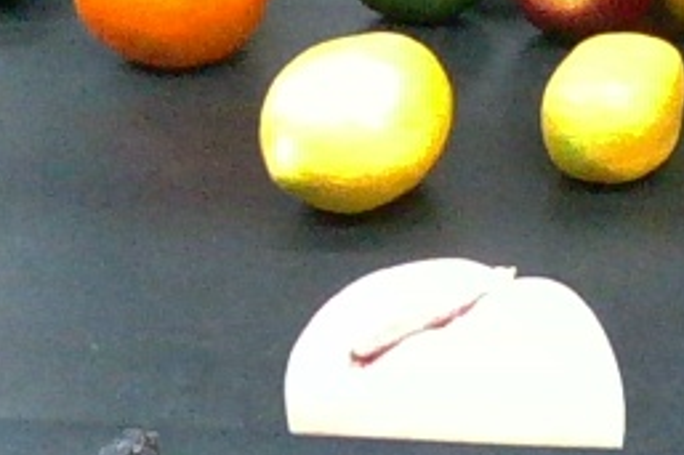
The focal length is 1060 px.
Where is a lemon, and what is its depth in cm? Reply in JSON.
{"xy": [355, 118], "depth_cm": 38.8}
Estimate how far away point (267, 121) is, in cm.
39.8
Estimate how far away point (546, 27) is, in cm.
55.9
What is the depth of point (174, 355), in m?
0.335
